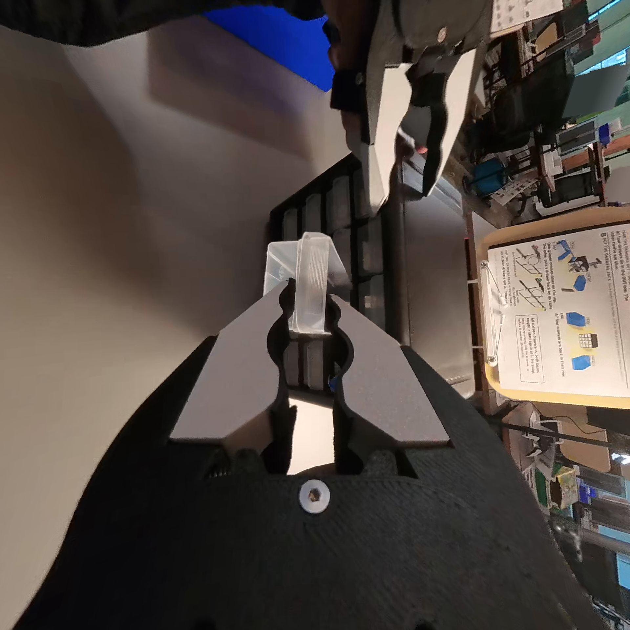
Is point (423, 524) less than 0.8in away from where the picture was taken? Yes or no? no
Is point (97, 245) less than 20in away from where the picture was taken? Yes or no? yes
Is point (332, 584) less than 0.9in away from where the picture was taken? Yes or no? no
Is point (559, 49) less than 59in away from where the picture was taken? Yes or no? no
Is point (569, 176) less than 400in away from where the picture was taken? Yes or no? yes
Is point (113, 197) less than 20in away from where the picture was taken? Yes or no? yes
